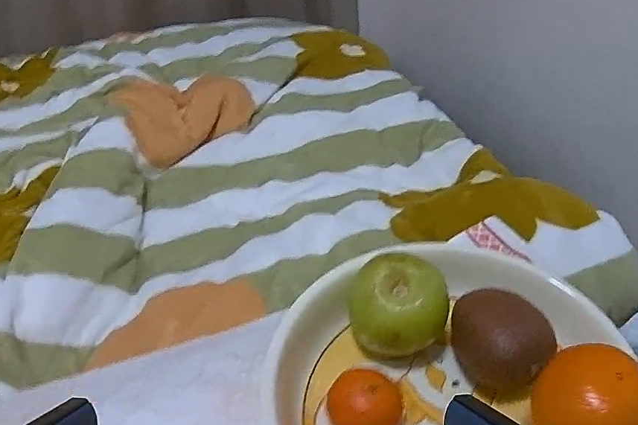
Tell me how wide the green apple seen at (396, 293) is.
5.1 cm
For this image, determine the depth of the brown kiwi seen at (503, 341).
25.4 cm
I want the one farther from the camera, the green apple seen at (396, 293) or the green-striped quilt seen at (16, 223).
the green-striped quilt
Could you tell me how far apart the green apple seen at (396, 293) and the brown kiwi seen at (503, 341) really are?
5.9 cm
